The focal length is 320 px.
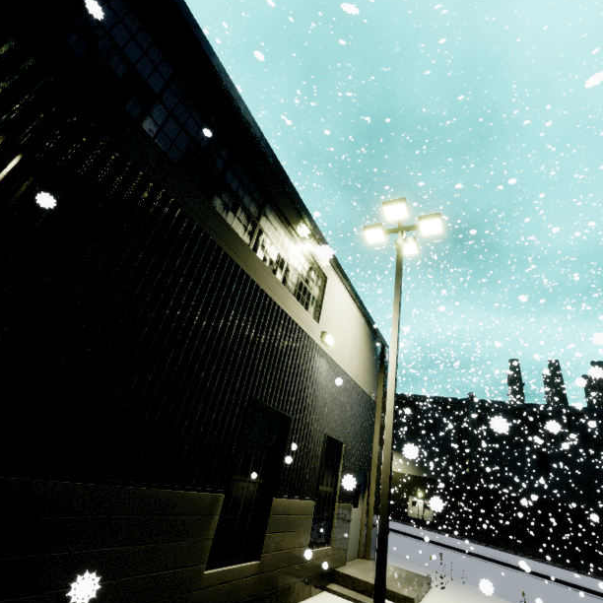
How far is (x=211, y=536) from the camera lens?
4704 millimetres

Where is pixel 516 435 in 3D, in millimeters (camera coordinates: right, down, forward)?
(27587, 17223, 40191)

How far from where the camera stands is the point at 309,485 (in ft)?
24.3

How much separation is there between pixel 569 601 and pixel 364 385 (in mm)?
13204

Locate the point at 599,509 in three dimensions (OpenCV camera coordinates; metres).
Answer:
(32.13, 22.45, 33.75)

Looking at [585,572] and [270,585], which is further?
[585,572]

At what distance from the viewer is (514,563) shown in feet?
61.7

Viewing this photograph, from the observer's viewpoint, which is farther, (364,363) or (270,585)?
(364,363)

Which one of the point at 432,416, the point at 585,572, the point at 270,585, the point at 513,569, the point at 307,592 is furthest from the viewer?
the point at 432,416

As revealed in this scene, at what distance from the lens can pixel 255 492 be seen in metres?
5.90

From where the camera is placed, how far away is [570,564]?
23.3 meters

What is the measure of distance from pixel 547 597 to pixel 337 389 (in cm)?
1380

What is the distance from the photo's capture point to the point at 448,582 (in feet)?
34.5

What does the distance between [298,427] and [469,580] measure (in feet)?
40.9

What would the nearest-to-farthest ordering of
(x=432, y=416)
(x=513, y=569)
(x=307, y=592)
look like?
(x=307, y=592) → (x=513, y=569) → (x=432, y=416)

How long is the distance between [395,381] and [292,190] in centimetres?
527

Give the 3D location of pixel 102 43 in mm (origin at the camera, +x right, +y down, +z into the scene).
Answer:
(-2431, -3157, 3880)

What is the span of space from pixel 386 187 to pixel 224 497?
1087 centimetres

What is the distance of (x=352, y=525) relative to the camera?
9911 mm

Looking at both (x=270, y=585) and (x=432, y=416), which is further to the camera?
(x=432, y=416)

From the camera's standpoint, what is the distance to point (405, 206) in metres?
9.35

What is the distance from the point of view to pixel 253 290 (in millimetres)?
5983

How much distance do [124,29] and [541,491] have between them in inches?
2015
